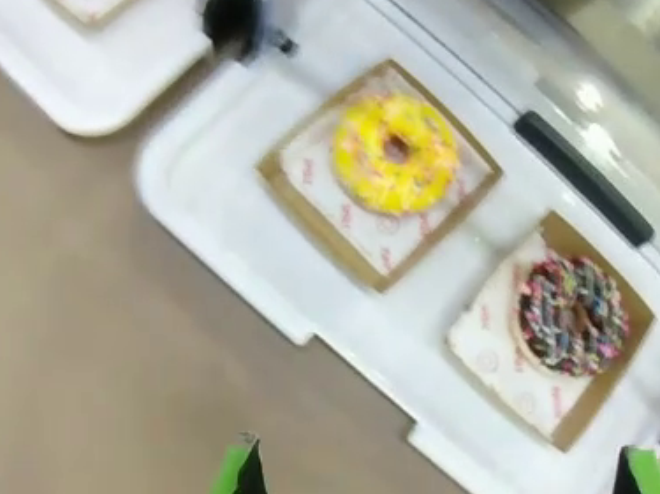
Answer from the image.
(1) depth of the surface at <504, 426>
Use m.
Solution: 0.46 m
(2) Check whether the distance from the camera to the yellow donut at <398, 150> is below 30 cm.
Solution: no
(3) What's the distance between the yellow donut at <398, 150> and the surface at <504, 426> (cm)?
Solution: 22 cm
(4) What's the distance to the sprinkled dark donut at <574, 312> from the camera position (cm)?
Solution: 46 cm
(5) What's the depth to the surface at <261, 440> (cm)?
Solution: 44 cm
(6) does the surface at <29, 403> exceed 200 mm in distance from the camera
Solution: yes
